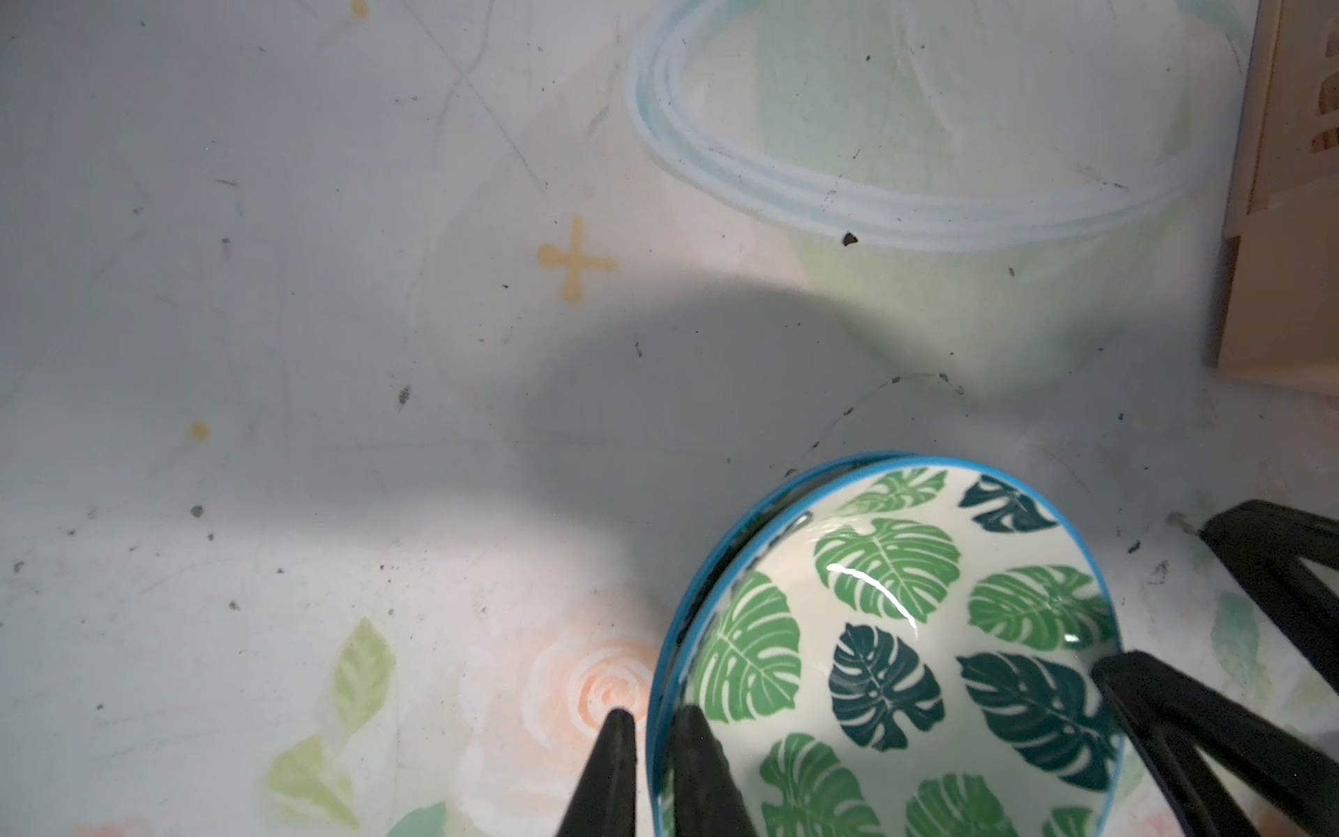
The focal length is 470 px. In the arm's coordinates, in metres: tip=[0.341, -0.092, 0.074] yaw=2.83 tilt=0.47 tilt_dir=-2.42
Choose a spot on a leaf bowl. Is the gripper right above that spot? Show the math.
Leaf bowl: pixel (886, 646)
Where the gripper would land: (657, 706)
Offset right in the image ≈ 0.085 m
Offset up in the image ≈ -0.016 m, after correcting for the viewing angle (in raw pixels, the point is above the landing spot)
Image right, in the arm's axes = (cos(yaw), sin(yaw)) = (cos(2.83), sin(2.83)) = (-0.952, 0.307)
Image up, in the arm's axes = (-sin(yaw), cos(yaw)) = (-0.307, -0.952)
Move = offset right × image right + offset up × image up = 0.085 × (-0.952, 0.307) + (-0.016) × (-0.307, -0.952) = (-0.076, 0.041) m
Goal = tip + move = (0.341, -0.092) + (-0.076, 0.041) = (0.265, -0.051) m
Distance to move = √((-0.076)² + 0.041²) = 0.086 m
Lined up (within 0.02 m)? 0.086 ≥ 0.02, so no
